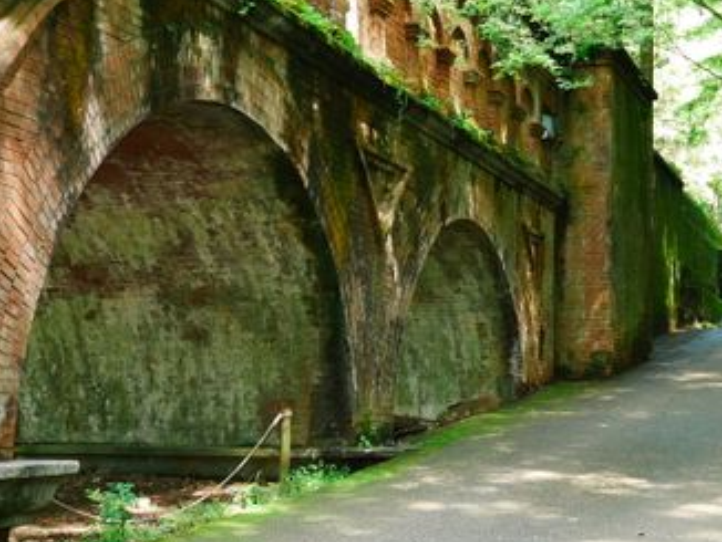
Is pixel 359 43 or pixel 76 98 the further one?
pixel 359 43

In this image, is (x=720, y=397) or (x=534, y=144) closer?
(x=720, y=397)

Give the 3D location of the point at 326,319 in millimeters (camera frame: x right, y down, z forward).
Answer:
(-289, 425, 10690)

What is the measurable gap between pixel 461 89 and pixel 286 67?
519cm

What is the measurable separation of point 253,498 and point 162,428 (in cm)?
206

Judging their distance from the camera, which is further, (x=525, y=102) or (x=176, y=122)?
(x=525, y=102)

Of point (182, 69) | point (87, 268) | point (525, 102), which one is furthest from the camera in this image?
point (525, 102)

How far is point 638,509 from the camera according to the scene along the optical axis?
26.7ft

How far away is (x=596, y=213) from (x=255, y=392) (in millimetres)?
8429

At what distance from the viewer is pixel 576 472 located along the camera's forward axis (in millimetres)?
9722

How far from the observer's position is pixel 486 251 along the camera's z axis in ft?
49.7

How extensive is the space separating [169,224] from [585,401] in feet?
20.9

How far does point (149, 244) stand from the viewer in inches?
409

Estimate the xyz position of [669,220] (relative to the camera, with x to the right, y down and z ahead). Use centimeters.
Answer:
(614, -101, 2327)

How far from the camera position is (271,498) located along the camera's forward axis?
368 inches

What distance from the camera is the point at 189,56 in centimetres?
817

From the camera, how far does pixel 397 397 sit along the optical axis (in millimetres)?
14577

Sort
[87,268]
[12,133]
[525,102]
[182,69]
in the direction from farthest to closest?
1. [525,102]
2. [87,268]
3. [182,69]
4. [12,133]

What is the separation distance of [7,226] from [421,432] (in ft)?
24.3

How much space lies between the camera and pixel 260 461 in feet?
35.5

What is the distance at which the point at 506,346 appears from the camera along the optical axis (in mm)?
16027

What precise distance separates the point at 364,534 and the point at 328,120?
3.99 metres

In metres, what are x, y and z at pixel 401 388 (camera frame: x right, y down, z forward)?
(0.52, 1.43, 14.79)
